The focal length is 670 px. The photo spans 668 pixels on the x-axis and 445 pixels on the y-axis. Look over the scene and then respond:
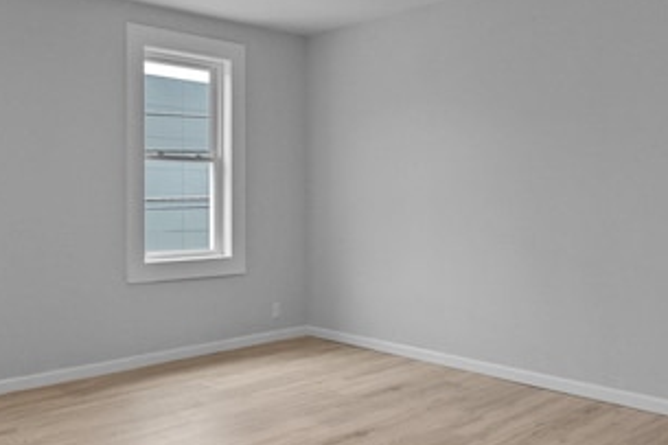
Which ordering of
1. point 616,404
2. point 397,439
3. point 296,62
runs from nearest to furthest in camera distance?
1. point 397,439
2. point 616,404
3. point 296,62

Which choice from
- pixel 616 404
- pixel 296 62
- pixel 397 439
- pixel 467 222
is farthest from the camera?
pixel 296 62

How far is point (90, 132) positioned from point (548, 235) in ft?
10.2

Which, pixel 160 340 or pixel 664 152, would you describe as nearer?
pixel 664 152

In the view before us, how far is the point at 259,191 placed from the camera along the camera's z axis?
218 inches

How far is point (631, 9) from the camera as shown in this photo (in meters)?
4.03

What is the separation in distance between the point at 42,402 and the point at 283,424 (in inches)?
58.6

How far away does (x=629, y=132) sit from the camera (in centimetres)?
406

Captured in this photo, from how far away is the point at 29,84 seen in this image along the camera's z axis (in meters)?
4.14

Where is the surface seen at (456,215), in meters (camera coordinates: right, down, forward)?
(0.87, -0.05, 4.89)

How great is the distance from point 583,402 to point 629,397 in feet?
0.83

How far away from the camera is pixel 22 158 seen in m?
4.13

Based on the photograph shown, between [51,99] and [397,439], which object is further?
[51,99]

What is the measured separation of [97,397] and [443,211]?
8.85ft

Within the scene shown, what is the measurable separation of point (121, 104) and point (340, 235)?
2.09 meters

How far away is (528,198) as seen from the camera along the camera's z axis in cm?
450

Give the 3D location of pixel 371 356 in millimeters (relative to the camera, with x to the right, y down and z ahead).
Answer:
(273, 1031, 5187)

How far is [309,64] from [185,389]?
303 centimetres

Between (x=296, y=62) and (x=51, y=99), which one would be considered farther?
(x=296, y=62)

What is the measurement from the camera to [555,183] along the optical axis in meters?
4.38

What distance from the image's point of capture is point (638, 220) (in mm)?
4033

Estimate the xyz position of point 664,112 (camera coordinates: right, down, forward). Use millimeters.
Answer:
(1851, -616, 3924)

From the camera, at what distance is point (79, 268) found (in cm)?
440
